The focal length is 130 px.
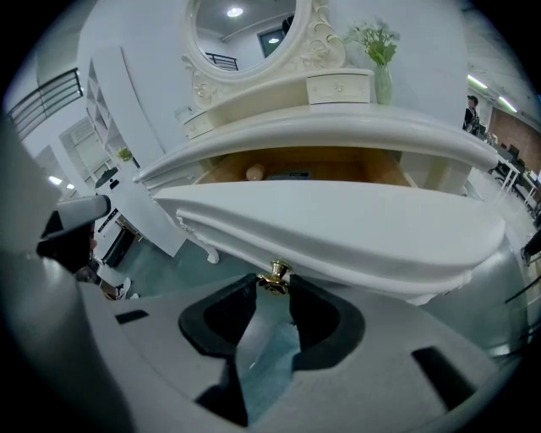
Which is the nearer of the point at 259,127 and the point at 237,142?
the point at 259,127

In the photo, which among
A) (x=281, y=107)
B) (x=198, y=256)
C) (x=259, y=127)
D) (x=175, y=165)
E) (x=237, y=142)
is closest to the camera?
(x=259, y=127)

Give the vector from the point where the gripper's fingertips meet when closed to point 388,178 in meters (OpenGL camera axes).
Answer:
(0.164, 0.098, -0.026)

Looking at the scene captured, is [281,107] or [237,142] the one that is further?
[281,107]

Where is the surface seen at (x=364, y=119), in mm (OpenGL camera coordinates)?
(76, 76, -77)

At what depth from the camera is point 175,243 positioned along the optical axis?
3.299 feet

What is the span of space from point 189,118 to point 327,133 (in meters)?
0.604

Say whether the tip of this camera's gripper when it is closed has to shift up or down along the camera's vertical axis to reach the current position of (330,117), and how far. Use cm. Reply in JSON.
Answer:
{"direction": "up", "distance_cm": 13.4}

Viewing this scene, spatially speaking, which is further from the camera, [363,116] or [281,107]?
[281,107]

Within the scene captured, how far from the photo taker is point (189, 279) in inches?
31.09

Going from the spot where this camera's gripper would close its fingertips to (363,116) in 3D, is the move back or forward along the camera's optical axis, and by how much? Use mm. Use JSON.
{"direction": "back", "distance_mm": 29}

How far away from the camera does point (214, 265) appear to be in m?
0.824

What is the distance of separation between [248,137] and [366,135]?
122mm

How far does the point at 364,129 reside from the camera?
3.15 inches

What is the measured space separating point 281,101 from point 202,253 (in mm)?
1099

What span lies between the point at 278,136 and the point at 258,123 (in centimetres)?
3.2

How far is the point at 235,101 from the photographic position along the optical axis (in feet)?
1.172

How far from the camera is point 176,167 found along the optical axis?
240mm

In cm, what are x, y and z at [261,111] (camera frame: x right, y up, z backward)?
(-4.0, 38.6, -41.0)

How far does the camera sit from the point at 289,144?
0.124 metres

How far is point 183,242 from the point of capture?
1081mm

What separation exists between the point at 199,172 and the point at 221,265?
29.86 inches

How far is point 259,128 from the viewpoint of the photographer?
0.124 meters

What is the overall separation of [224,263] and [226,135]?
2.827ft

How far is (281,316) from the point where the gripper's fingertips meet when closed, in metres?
0.647

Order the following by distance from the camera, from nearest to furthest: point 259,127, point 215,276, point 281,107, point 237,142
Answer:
point 259,127 < point 237,142 < point 281,107 < point 215,276

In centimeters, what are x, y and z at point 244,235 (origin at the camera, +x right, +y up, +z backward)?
(-2.3, -2.0, -10.3)
